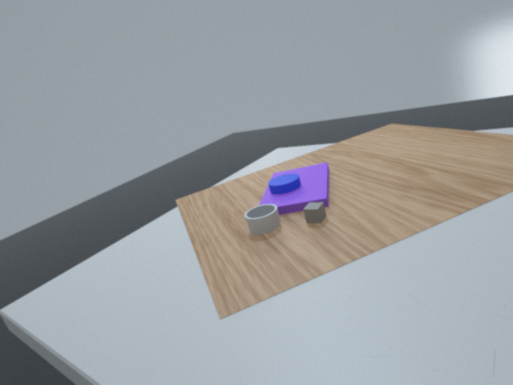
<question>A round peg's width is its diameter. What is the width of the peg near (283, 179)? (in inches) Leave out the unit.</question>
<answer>1.7</answer>
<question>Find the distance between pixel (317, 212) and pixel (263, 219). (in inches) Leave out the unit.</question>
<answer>2.4</answer>
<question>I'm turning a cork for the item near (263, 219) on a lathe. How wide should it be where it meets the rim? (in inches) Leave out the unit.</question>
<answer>1.3</answer>
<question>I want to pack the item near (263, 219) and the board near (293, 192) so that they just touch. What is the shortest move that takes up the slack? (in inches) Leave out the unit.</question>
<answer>0.3</answer>
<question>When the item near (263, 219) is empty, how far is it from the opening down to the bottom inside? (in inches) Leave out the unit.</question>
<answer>0.6</answer>
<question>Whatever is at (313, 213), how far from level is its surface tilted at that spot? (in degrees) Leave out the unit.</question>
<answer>88</answer>
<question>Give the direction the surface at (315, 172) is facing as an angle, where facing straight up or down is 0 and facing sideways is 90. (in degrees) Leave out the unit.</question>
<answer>0</answer>
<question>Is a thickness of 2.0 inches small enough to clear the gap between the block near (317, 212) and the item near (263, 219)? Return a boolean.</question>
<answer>false</answer>
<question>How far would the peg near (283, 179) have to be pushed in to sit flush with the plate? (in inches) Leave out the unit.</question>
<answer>0.5</answer>
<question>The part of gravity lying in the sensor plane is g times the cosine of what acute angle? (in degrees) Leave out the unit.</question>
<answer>18</answer>
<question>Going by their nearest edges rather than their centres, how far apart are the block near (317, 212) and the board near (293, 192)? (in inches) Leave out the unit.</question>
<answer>0.8</answer>
